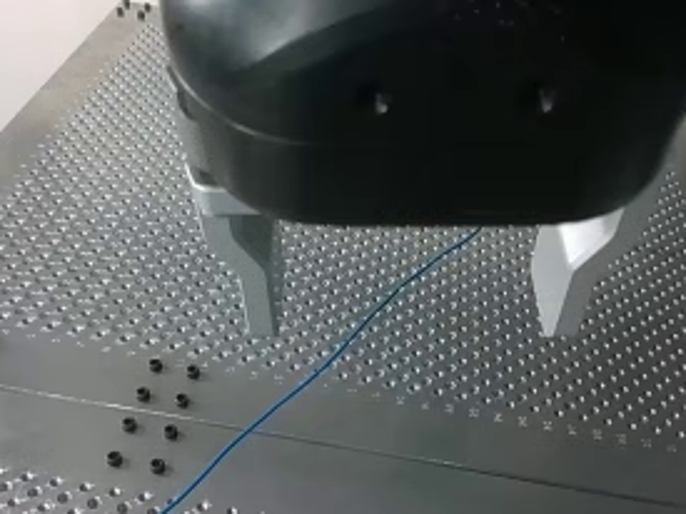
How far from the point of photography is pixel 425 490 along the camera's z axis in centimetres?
53.9

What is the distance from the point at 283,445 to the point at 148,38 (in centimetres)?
69.1

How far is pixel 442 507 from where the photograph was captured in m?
0.530

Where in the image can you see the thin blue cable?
[315, 375]

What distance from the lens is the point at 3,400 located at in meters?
0.557

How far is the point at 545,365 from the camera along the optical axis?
2.146ft

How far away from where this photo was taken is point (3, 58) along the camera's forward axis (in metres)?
1.768

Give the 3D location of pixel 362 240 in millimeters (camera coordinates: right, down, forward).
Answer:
(20, -16, 760)

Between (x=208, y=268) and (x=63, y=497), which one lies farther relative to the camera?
(x=208, y=268)

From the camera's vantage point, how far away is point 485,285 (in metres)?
0.727

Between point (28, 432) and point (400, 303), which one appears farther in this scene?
point (400, 303)

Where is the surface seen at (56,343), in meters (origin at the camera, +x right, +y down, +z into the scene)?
(-0.228, 0.069, 0.605)

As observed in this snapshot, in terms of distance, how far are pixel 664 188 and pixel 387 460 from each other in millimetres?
551

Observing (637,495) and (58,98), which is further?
(58,98)

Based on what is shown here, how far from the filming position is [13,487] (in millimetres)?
503

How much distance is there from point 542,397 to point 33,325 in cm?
42.1

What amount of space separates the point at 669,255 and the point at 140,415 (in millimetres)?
566

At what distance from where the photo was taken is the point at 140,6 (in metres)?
1.126
